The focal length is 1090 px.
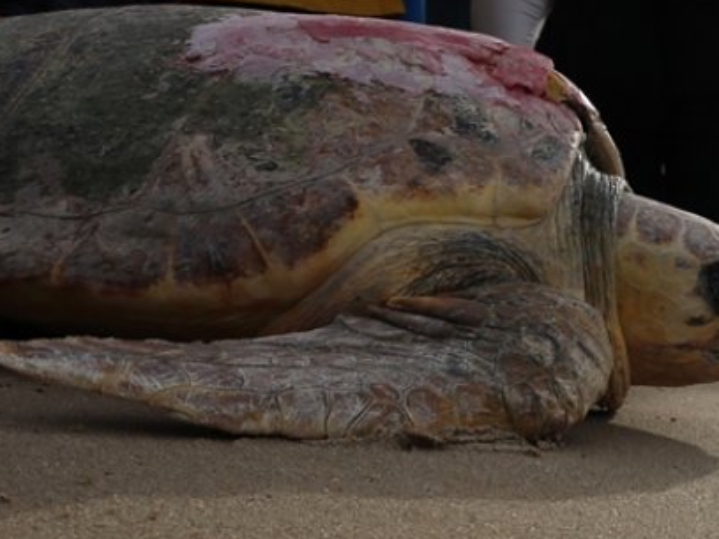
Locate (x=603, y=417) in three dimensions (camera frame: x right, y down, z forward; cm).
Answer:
(45, 28, 198)

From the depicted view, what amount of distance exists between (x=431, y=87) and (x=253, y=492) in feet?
3.21

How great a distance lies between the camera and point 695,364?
201cm

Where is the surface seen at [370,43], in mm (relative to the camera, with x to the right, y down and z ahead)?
(28, -417, 2051)

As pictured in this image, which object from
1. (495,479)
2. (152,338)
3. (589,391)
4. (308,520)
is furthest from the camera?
(152,338)

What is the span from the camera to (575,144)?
199 centimetres

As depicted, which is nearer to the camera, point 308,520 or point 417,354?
point 308,520

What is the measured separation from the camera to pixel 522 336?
171cm

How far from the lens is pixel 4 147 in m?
2.11

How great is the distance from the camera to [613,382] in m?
1.89

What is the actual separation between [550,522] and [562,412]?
17.3 inches

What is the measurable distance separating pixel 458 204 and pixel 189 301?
0.46 meters

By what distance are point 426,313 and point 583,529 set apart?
661 mm

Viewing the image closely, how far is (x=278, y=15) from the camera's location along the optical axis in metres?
2.14

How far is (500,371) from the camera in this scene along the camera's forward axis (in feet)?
5.38

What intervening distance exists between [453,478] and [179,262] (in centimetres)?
66

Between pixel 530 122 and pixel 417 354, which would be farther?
pixel 530 122

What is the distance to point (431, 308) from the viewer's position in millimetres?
1796

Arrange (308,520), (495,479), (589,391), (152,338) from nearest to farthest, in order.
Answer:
(308,520), (495,479), (589,391), (152,338)

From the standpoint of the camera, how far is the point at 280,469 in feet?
4.32

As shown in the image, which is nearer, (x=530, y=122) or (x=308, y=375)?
(x=308, y=375)

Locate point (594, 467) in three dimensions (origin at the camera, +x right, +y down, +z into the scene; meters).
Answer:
(0.33, 0.28, 1.51)

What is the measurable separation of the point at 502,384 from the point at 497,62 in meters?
0.74
